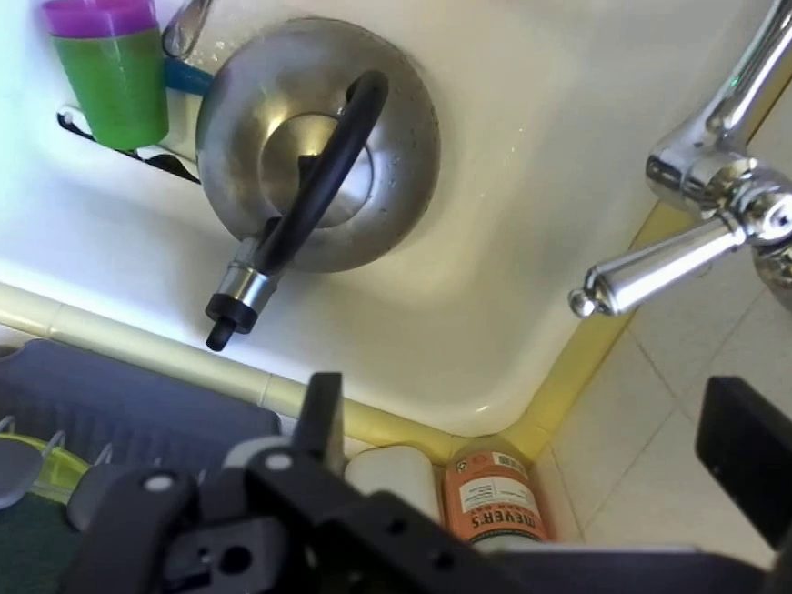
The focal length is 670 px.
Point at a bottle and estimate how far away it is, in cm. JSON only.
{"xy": [496, 494], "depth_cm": 46.0}
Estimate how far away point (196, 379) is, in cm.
47.6
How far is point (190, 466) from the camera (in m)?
0.450
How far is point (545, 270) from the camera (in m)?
0.517
